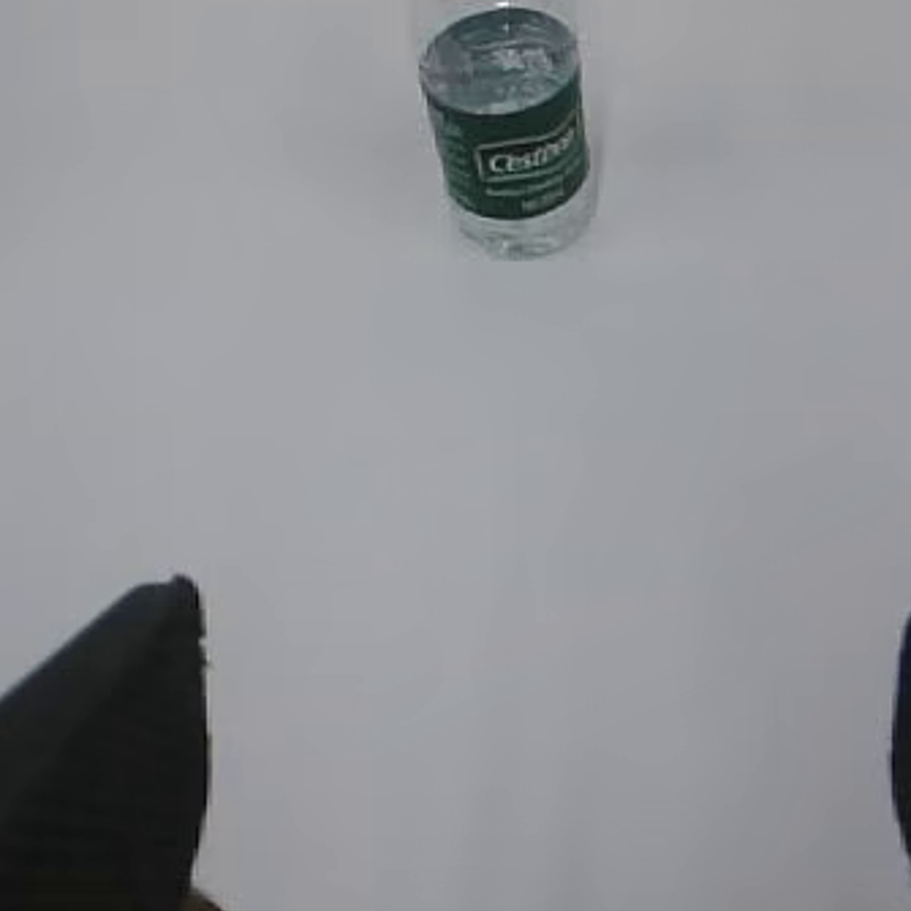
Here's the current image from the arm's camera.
From the look of it, the bottle is 46 cm from the camera.
